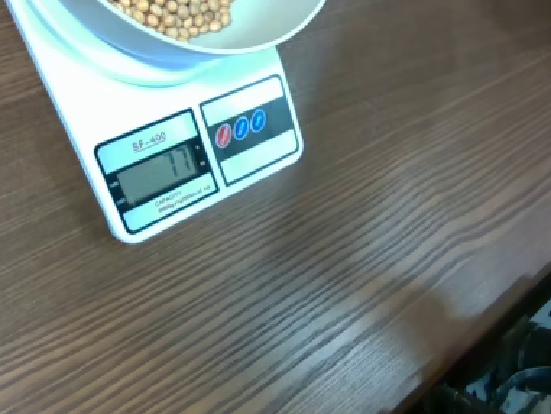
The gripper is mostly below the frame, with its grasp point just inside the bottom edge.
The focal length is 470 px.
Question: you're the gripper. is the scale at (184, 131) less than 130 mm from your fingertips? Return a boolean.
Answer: false

